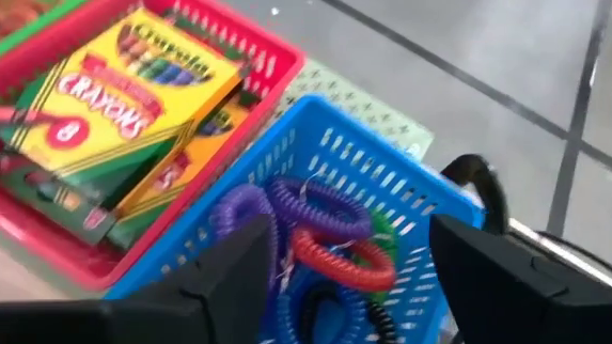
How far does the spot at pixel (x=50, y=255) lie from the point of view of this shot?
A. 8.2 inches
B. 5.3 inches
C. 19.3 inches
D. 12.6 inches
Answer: B
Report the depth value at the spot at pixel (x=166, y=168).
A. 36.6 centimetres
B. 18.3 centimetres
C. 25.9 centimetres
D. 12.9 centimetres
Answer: B
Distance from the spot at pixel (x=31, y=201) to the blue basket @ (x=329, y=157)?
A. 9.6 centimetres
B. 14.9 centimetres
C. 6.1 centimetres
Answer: B
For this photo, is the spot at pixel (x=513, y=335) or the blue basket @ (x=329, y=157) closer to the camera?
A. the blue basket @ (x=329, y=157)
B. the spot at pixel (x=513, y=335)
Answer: B
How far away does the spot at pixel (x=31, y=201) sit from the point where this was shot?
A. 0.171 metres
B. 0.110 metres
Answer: A
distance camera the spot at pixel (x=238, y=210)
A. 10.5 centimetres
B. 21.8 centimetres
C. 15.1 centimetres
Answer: C
